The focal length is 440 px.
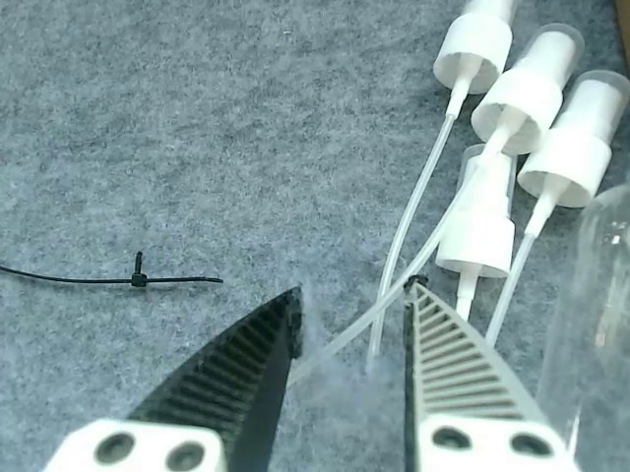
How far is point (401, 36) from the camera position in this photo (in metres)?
0.174

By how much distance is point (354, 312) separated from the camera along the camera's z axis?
0.160m

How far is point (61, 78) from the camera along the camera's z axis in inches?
7.96

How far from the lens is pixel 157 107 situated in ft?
0.623

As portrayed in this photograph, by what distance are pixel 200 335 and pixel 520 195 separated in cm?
12.8

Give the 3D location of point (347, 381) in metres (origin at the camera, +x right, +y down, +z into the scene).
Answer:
(0.012, 0.051, 0.156)

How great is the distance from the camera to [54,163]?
0.196 m

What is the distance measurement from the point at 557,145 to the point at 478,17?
50mm

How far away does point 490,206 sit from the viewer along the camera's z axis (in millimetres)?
142

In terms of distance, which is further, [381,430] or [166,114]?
[166,114]

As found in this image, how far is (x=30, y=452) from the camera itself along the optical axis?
176 millimetres

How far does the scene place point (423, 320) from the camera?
0.375 feet

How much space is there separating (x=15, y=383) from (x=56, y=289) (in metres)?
0.042

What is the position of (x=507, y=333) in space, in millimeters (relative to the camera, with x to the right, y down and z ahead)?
(64, 33, 149)

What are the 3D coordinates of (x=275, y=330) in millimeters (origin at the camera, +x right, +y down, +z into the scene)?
(-10, 25, 117)

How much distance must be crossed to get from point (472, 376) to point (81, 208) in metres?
0.169

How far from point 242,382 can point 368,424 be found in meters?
0.073

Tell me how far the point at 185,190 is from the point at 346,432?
11.1 cm

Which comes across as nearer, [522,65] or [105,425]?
[105,425]

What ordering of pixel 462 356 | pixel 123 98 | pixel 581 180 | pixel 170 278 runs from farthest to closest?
1. pixel 123 98
2. pixel 170 278
3. pixel 581 180
4. pixel 462 356

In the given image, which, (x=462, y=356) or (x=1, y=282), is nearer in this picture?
(x=462, y=356)

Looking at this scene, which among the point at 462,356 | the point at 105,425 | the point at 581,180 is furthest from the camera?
the point at 581,180

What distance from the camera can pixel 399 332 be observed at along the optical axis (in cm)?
15.6
